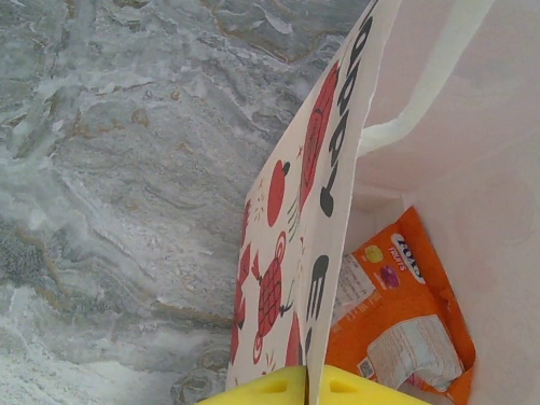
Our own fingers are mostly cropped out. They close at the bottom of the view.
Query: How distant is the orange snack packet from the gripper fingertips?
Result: About 187 mm
